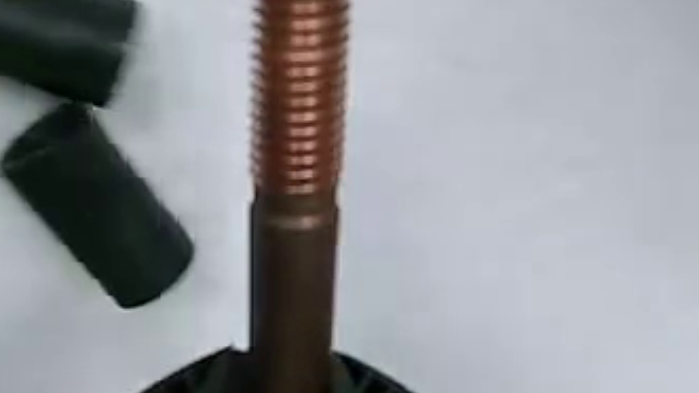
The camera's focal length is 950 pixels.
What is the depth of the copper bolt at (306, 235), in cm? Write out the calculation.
Real size: about 1.0 cm
Opposite edges: (251, 233), (336, 237)
Apparent size = sqrt((336 - 251)^2 + (237 - 233)^2) = 85 px
Depth = focal length * real size / apparent size = 950 * 1.0 / 85 = 11.2 cm
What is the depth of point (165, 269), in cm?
16.8
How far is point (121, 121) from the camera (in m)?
0.167
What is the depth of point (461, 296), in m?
0.197
